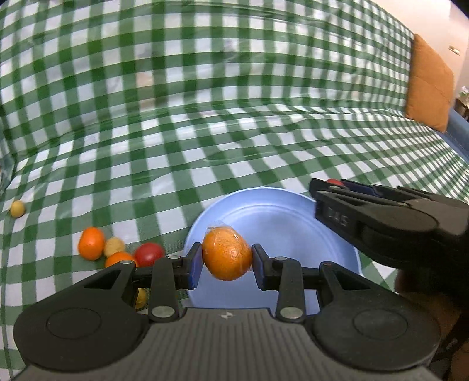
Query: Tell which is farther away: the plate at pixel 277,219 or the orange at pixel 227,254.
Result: The plate.
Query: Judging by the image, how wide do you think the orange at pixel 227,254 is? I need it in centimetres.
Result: Around 2.9 cm.
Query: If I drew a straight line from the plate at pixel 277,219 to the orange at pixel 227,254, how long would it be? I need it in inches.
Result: Around 6.0 in.
